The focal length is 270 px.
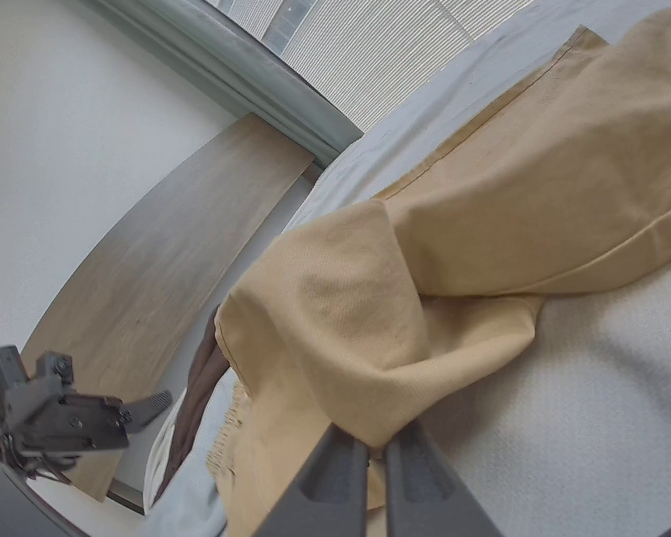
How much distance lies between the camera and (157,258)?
2.624 ft

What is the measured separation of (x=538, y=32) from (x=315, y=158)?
1.10 meters

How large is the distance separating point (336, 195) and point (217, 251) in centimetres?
52.9

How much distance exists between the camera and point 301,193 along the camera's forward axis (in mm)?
1199

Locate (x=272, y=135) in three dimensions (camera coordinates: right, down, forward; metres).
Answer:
(-0.308, -0.616, 1.186)

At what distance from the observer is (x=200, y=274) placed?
2.787 feet

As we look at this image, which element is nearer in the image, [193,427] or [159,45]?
[193,427]

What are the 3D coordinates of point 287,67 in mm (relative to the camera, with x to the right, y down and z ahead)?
(-238, -885, 1032)

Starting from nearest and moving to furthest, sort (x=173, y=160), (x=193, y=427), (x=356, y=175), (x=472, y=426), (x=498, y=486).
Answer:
1. (x=498, y=486)
2. (x=472, y=426)
3. (x=193, y=427)
4. (x=356, y=175)
5. (x=173, y=160)

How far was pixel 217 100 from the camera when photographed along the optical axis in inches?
45.04

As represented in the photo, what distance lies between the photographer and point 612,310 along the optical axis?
0.213 feet

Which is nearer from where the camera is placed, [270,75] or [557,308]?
[557,308]

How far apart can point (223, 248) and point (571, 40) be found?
3.251 ft

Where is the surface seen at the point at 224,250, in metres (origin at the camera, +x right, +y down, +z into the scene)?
(-0.386, -0.060, 0.920)

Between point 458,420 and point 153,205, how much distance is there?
3.450 ft

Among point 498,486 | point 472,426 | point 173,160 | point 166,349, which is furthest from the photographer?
point 173,160

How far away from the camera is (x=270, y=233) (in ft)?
3.47

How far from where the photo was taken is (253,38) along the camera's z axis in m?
0.96

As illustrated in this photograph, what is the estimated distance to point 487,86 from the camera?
258 mm

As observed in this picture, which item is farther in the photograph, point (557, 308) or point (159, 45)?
point (159, 45)

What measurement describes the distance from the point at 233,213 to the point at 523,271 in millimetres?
1024

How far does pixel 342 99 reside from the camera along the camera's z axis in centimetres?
103.2

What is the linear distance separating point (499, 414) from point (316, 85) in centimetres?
130.9
